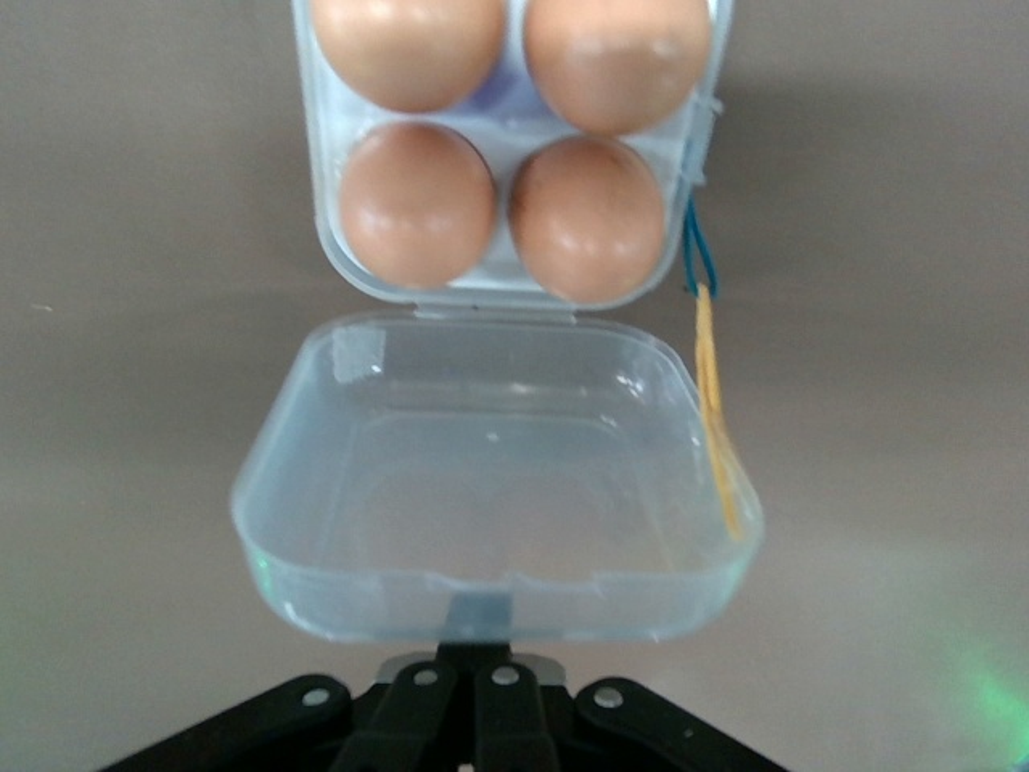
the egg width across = 4.0 centimetres
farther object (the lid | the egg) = the lid
